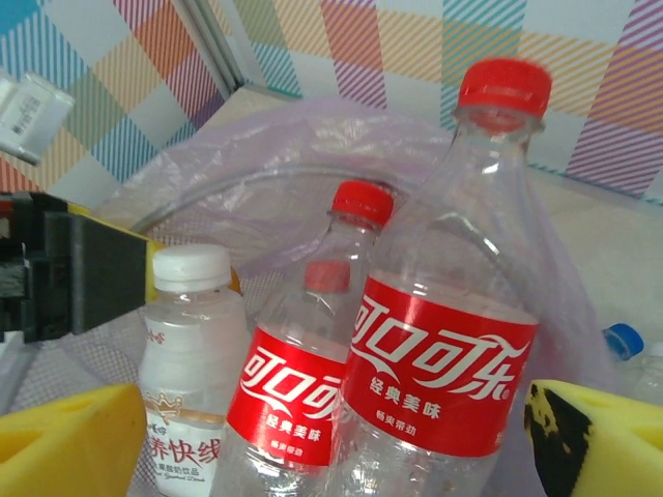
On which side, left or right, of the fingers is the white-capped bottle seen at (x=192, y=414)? Left
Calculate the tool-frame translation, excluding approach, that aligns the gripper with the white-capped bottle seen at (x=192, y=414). Left 6.9 centimetres, then down 9.2 centimetres
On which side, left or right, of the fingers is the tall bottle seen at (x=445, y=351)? Right
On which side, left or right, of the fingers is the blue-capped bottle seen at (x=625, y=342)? Right
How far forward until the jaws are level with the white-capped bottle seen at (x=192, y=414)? 7.8 centimetres
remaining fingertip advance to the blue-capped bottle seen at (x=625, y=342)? 22.6 centimetres
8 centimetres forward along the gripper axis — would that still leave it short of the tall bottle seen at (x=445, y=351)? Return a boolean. False
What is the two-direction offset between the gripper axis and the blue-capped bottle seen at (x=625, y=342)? Right 27.0 centimetres, then down 16.6 centimetres
